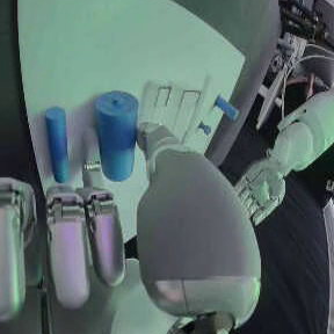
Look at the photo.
Operator: What is the distance between the camera and the short blue plastic cylinder at [115, 134]? Measure in m. Leave out the unit.
Robot: 0.113
Operator: I'd like the distance from the camera to the point at [103, 148]. Measure in m. Leave out the unit.
Robot: 0.123
Operator: Which one is more in the foreground, the thinner blue peg at [56, 142] or the point at [28, 30]?
Robot: point at [28, 30]
Operator: Need depth of the point at [31, 159] from the camera. Measure in m. Leave out the unit.
Robot: 0.091
